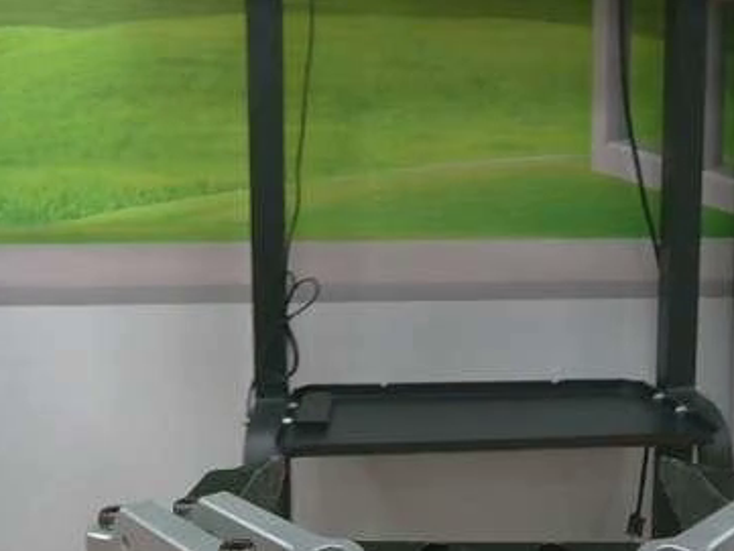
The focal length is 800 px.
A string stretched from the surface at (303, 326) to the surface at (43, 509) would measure 45cm.
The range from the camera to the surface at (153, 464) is 114cm.
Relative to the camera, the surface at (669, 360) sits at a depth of 99cm.
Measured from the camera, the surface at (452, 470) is 112cm away.
